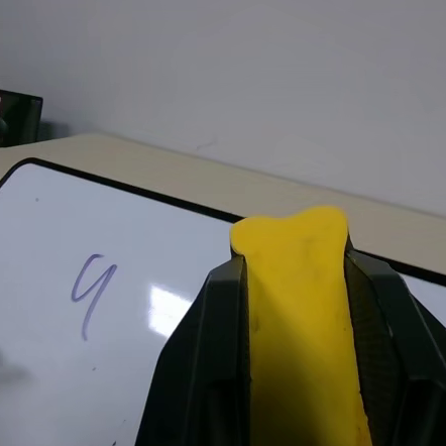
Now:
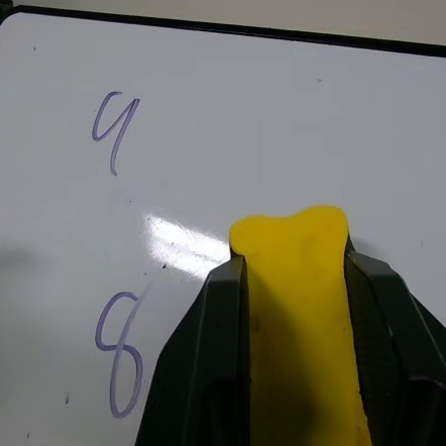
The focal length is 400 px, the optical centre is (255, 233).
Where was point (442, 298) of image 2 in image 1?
out of view
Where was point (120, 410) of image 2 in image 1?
out of view
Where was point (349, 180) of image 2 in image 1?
hidden
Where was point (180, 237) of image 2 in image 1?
hidden
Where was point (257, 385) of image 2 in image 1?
on the gripper
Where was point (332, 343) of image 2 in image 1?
moved
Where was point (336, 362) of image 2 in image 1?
moved
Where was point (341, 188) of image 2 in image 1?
hidden
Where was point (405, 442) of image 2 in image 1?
on the gripper
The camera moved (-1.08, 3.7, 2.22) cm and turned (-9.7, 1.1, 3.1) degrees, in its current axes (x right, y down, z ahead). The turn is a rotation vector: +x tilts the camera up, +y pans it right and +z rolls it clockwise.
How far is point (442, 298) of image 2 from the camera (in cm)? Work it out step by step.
Match in image 1: out of view, so can't triangulate
Depth by eye ≈ 11.2 cm
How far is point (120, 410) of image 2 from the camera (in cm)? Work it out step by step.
Match in image 1: out of view, so can't triangulate
Depth by eye ≈ 13.0 cm
